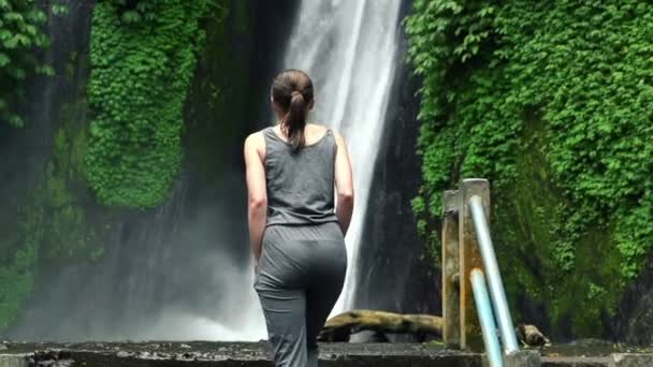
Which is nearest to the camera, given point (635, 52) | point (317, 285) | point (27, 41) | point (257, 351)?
point (317, 285)

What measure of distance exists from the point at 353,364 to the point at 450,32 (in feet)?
23.6

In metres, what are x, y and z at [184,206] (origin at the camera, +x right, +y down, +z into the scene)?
(-1.87, 0.30, 17.41)

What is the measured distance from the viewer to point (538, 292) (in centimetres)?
1282

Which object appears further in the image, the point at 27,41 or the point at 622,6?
the point at 27,41

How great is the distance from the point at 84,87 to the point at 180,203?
1.98 meters

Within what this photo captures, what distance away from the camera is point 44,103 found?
54.5ft

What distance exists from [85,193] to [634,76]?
25.2ft

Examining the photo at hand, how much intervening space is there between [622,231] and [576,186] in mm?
719

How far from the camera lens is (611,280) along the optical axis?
39.0ft

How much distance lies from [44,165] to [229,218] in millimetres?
2640

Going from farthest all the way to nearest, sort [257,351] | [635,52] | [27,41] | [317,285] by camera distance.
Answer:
[27,41] > [635,52] > [257,351] > [317,285]

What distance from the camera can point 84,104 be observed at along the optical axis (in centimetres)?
1670

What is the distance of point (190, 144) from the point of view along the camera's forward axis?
56.7 feet

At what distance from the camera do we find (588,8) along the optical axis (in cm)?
1240

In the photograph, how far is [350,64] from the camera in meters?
17.4

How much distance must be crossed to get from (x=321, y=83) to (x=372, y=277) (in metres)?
3.30

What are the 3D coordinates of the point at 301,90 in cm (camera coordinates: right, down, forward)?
(-10, -35, 500)

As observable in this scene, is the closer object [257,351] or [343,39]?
[257,351]

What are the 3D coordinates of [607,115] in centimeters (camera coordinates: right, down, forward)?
(253, -62, 1192)

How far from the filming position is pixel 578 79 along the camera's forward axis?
12312 mm

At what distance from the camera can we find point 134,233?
17.0 metres
